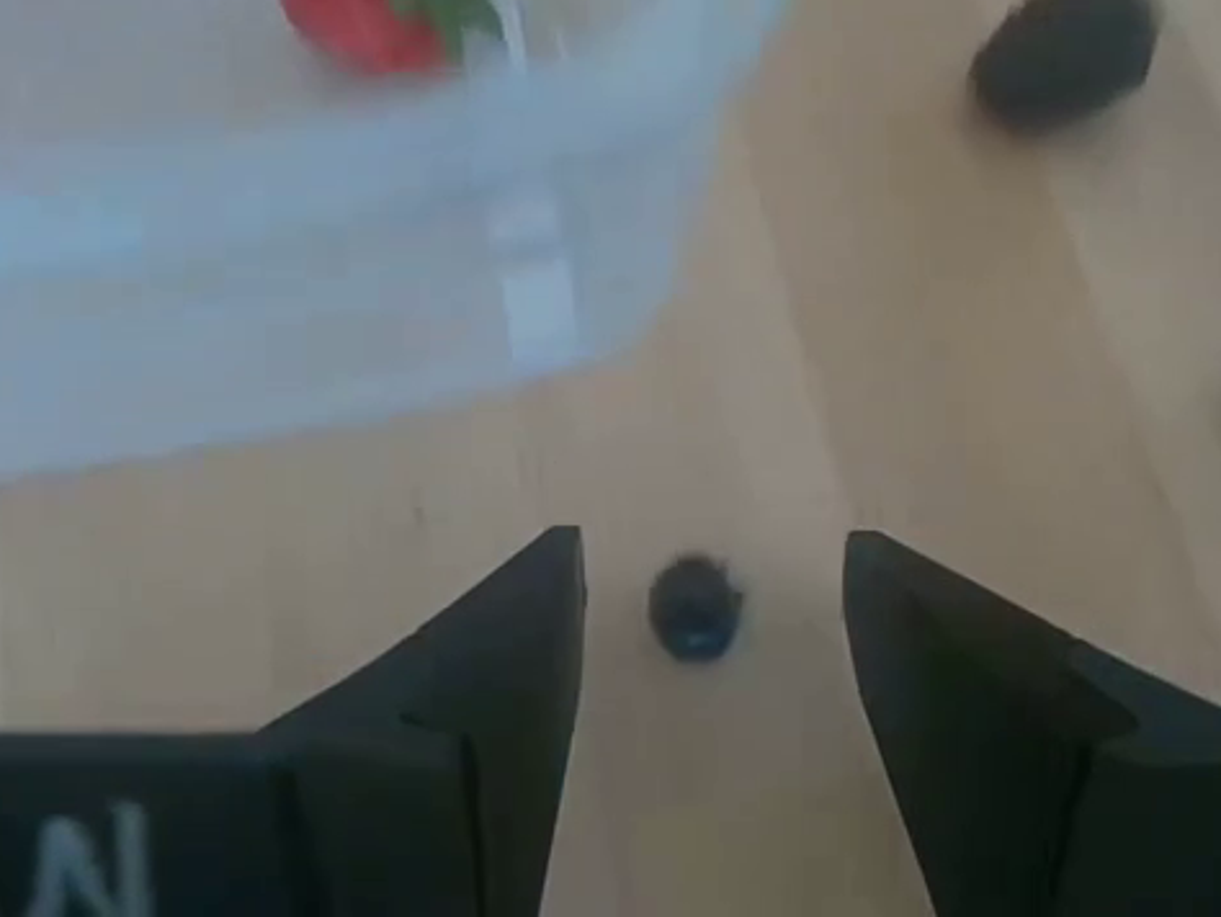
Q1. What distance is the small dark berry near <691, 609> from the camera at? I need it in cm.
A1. 12.2 cm, roughly.

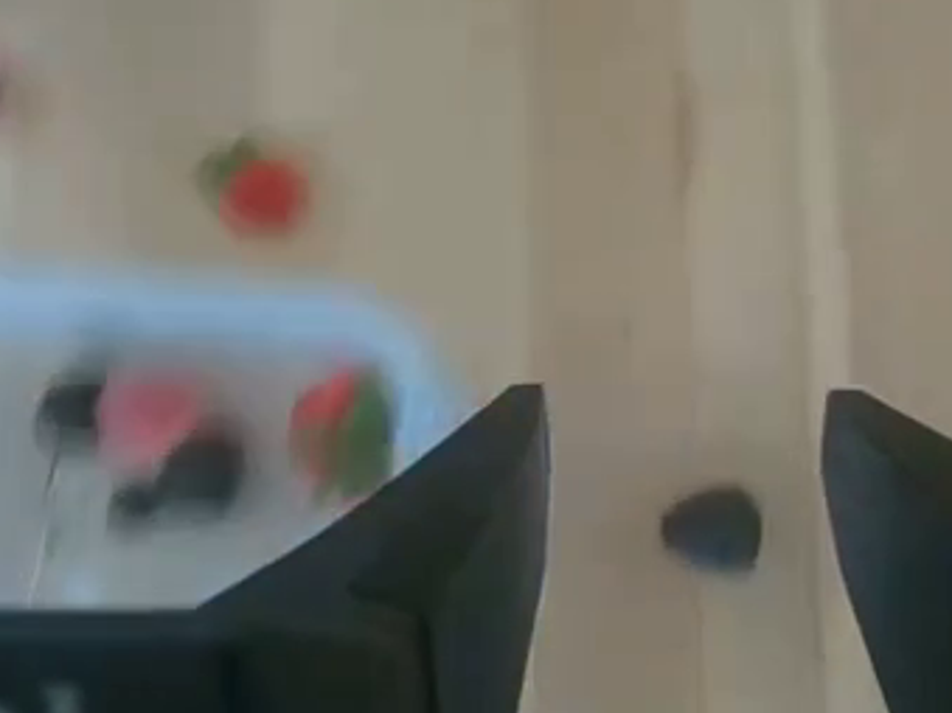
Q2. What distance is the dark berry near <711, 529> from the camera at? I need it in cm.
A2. 25.0 cm, roughly.

